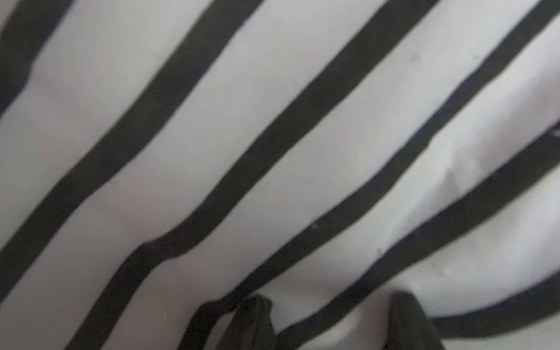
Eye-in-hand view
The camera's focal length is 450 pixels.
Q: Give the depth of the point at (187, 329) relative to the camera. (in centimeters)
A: 10.3 centimeters, roughly.
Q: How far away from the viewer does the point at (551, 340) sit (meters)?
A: Depth: 0.092 meters.
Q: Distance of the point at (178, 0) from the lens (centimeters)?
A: The depth is 7.1 centimeters.
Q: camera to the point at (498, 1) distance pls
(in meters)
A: The point at (498, 1) sits about 0.066 meters away.
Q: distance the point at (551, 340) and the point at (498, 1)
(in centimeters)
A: Approximately 6.4 centimeters.
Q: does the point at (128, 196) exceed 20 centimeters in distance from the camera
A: no
